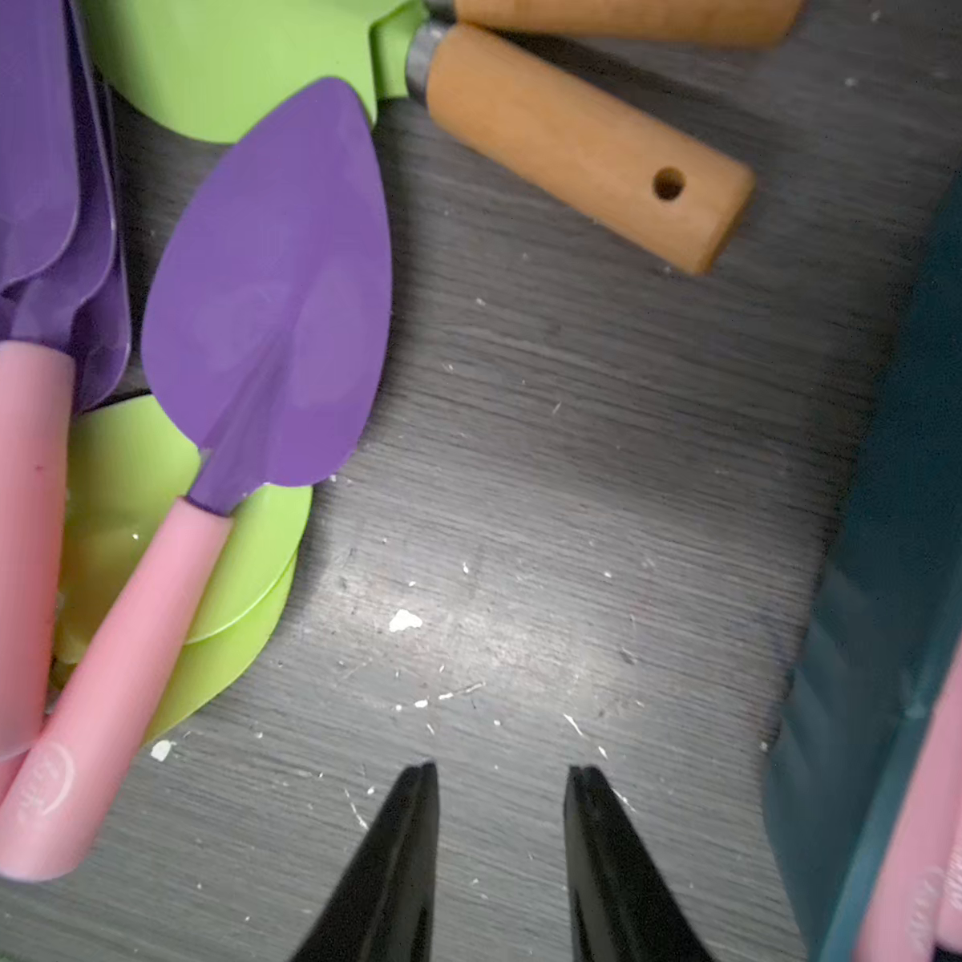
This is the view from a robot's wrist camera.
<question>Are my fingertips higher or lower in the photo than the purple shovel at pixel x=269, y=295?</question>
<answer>In the photo, the fingertips appear lower than the purple shovel at pixel x=269, y=295.</answer>
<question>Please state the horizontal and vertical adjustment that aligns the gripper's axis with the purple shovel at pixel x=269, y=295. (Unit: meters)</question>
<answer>It's 0.068 meters left and 0.065 meters up.</answer>
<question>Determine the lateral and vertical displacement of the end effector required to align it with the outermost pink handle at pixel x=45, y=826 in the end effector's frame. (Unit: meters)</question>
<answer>You'd move 0.124 meters left and 0.051 meters down.</answer>
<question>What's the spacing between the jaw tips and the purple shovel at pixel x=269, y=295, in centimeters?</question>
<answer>Estimated at 13.0 centimeters.</answer>
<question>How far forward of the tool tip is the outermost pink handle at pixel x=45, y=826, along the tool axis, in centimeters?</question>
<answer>2.6 centimeters along the approach axis.</answer>
